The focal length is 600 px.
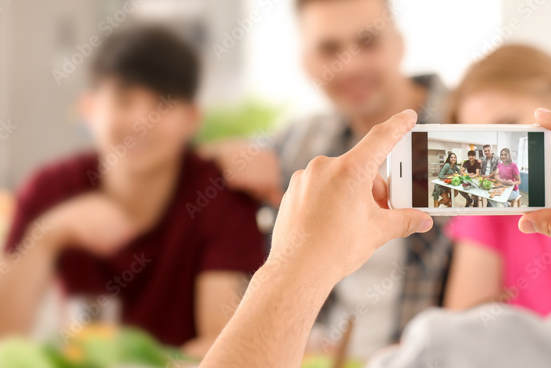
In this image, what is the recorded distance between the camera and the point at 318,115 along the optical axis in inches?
49.3

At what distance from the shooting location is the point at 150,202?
1.14 metres

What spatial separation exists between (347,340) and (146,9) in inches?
40.3

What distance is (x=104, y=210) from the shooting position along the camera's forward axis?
3.85ft

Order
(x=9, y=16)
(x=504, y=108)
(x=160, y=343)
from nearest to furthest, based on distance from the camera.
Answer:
1. (x=504, y=108)
2. (x=160, y=343)
3. (x=9, y=16)

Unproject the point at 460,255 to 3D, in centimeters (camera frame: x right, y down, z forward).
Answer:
(30, 12, 98)

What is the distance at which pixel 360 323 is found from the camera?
1090 millimetres

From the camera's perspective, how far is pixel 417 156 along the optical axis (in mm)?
467

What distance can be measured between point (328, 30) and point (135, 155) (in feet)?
1.47

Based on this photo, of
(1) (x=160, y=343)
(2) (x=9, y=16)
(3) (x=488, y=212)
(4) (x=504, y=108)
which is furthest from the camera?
(2) (x=9, y=16)

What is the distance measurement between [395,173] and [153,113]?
738 mm

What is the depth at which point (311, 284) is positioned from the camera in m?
0.35

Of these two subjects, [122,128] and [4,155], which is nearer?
[122,128]

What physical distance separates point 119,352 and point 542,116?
0.59 m

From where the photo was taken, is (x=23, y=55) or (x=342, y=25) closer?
(x=342, y=25)

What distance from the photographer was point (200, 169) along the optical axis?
1.11m

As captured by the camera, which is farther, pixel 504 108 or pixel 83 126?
pixel 83 126

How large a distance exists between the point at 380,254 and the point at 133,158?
1.62 feet

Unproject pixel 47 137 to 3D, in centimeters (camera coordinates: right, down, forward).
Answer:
(-58, -12, 157)

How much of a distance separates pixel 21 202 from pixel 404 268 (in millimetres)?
706

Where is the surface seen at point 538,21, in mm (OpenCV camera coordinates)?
(504, -311, 1128)

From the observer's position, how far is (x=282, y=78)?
1.79 meters

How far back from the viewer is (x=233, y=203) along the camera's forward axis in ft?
3.46
